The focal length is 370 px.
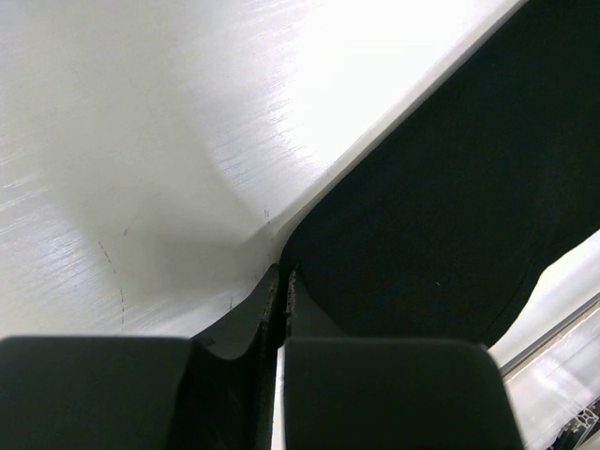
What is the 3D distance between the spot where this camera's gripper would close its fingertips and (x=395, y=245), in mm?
55

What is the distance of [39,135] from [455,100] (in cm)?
14.0

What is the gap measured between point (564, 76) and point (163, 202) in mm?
181

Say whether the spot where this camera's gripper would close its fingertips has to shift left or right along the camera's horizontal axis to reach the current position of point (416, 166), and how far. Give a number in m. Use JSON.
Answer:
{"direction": "right", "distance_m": 0.054}

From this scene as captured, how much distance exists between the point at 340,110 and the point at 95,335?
0.12 metres

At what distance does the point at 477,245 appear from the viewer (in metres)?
0.20

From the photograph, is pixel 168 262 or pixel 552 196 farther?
pixel 552 196

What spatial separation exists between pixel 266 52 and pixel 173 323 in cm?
10.1

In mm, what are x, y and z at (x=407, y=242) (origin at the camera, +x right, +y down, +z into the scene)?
(51, 7, 173)

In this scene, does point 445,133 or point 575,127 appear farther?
point 575,127

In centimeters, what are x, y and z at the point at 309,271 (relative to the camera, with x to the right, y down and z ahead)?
(0.4, 1.8, 15.6)

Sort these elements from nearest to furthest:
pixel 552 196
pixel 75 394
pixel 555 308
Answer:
pixel 75 394
pixel 552 196
pixel 555 308

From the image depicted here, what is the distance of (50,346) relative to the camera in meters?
0.03

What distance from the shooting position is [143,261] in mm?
121

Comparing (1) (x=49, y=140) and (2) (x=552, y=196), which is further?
(2) (x=552, y=196)

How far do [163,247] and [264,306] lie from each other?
0.146ft

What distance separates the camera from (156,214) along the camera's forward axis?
0.11m

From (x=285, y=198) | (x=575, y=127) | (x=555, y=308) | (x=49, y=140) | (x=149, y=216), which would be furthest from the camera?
(x=555, y=308)

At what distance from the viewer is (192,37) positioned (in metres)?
0.09

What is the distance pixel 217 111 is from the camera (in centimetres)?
10.7

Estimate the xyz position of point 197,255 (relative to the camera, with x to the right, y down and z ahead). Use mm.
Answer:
(-36, 9, 129)

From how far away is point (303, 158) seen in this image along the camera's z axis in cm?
12.9

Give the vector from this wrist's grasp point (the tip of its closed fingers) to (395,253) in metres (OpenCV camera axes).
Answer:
(0.051, -0.005, 0.024)

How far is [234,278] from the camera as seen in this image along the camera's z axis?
142 mm

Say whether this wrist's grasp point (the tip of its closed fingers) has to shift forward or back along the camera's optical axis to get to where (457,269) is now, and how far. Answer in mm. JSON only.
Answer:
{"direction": "forward", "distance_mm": 55}

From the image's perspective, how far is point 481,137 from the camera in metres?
0.16
